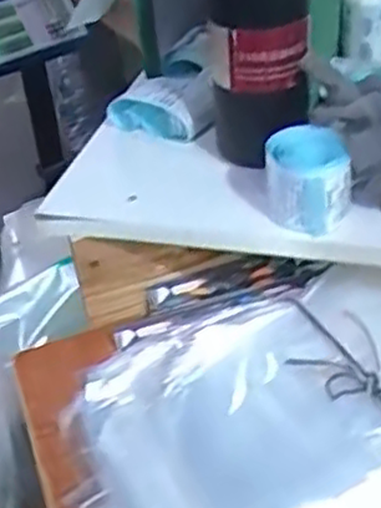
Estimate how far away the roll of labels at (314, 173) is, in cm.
58.1
